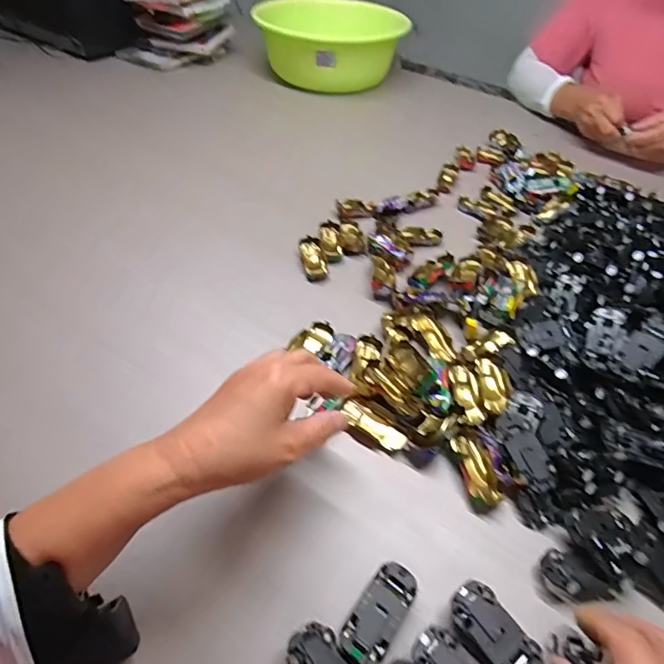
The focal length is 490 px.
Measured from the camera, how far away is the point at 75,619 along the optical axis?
276 millimetres

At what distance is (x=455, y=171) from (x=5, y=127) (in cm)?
87.2

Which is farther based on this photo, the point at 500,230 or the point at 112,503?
the point at 500,230

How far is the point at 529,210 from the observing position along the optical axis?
0.700 metres

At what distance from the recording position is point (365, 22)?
1.007 m

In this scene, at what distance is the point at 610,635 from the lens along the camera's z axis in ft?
0.932

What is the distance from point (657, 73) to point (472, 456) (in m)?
0.911

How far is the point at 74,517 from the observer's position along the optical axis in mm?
259

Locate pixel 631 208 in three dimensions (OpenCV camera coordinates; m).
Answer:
(0.417, -0.172, 0.676)

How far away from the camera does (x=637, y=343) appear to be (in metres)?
0.442

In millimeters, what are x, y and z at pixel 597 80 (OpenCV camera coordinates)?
(523, -496, 957)

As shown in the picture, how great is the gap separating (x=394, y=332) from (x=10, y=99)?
0.928m

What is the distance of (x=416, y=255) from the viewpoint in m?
0.598

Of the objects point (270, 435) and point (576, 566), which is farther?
point (576, 566)

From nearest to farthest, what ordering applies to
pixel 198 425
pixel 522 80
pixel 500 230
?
pixel 198 425 → pixel 500 230 → pixel 522 80

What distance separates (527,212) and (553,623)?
1.764 feet

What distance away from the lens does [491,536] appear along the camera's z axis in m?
0.377

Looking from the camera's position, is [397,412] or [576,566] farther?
[397,412]

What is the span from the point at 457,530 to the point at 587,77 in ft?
3.284

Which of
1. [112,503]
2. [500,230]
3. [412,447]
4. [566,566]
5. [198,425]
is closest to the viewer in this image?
[112,503]

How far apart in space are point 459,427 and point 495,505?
68 mm

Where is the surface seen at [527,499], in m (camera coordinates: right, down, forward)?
(0.155, 0.133, 0.386)

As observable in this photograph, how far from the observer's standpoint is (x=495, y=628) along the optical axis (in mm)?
314
